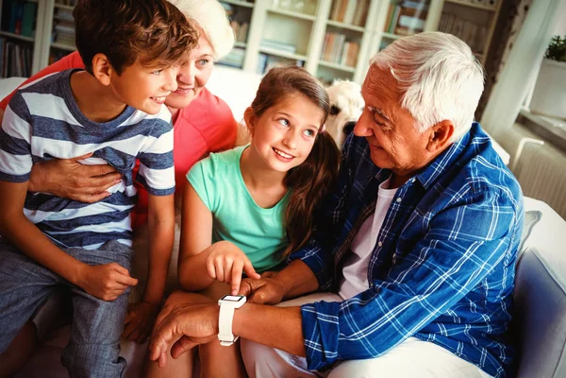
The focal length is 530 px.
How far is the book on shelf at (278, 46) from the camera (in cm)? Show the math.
Edge pixels: (260, 42), (296, 49)
True size ≈ 32.3 cm
Size in the image = √((296 − 260)² + (49 − 42)²) = 37 px
Depth = focal length × true size / size in the image = 530 × 32.3 / 37 = 462.7 cm
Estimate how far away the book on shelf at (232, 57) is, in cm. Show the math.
Edge pixels: (218, 61), (242, 66)
True size ≈ 21.8 cm
Size in the image = √((242 − 218)² + (66 − 61)²) = 25 px
Depth = focal length × true size / size in the image = 530 × 21.8 / 25 = 462.2 cm
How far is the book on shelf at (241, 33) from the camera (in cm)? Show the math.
Edge pixels: (238, 21), (238, 42)
True size ≈ 18.6 cm
Size in the image = 42 − 21 = 21 px
Depth = focal length × true size / size in the image = 530 × 18.6 / 21 = 469.4 cm
